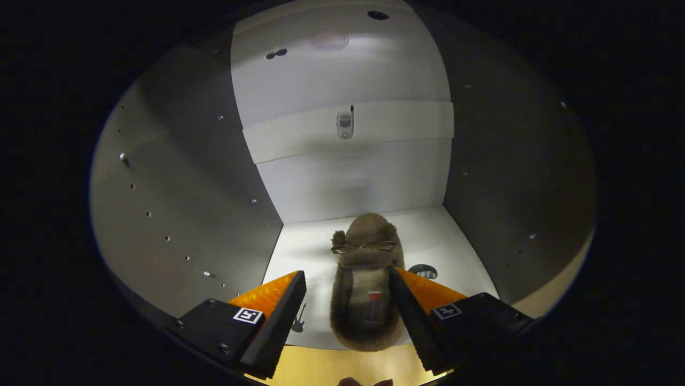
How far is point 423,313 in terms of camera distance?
7.0 cm

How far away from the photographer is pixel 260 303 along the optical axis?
82mm
